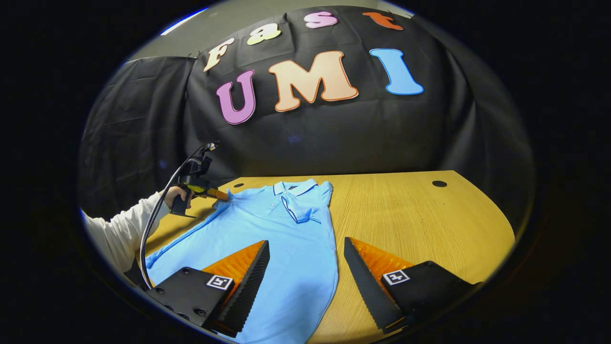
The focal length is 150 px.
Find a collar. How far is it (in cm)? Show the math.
Pixel: (308, 184)
Edges: (273, 190), (313, 186)
Apparent size = √((313 − 273)² + (190 − 186)²) = 40 px
True size ≈ 14.4 cm
Distance = focal length × true size / apparent size = 150 × 14.4 / 40 = 54.0 cm
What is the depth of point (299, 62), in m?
0.50
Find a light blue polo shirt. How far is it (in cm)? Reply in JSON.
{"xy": [279, 213], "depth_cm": 39.9}
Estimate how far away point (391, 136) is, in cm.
50.7
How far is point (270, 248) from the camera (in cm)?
26.7
